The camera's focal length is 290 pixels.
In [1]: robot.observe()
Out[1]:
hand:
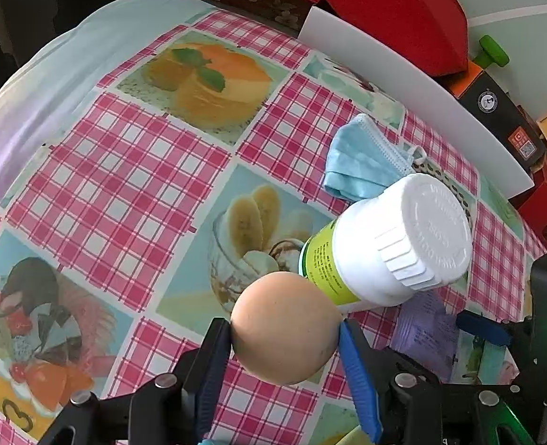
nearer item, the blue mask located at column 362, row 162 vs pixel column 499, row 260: blue mask located at column 362, row 162
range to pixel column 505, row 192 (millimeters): 349
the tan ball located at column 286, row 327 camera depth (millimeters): 110
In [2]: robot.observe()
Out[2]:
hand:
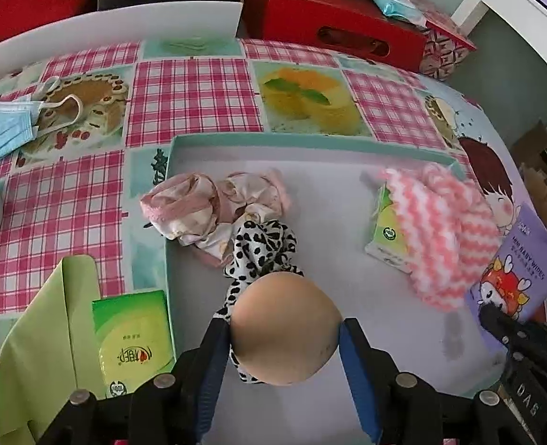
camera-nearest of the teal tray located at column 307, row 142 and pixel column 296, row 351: pixel column 296, row 351
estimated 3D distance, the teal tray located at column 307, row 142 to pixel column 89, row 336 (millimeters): 218
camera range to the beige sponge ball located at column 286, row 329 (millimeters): 111
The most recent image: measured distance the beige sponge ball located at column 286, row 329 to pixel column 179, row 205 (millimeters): 91
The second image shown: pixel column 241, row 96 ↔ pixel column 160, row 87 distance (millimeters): 83
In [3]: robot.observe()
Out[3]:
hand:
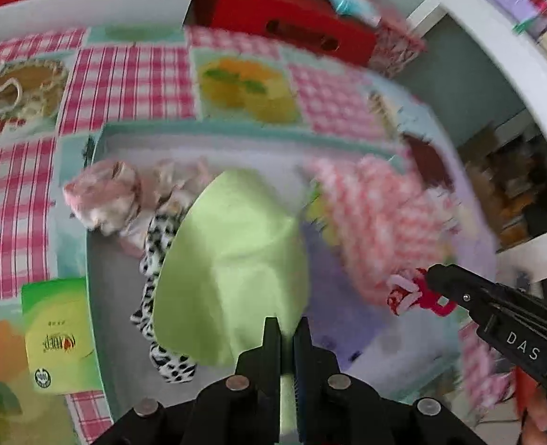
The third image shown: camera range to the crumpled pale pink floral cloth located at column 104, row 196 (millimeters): 140
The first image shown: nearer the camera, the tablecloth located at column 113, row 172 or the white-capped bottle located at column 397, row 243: white-capped bottle
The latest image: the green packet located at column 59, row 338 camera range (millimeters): 114
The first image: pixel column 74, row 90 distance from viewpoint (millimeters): 186
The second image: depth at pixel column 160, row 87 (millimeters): 254
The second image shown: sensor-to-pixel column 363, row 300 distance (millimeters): 205
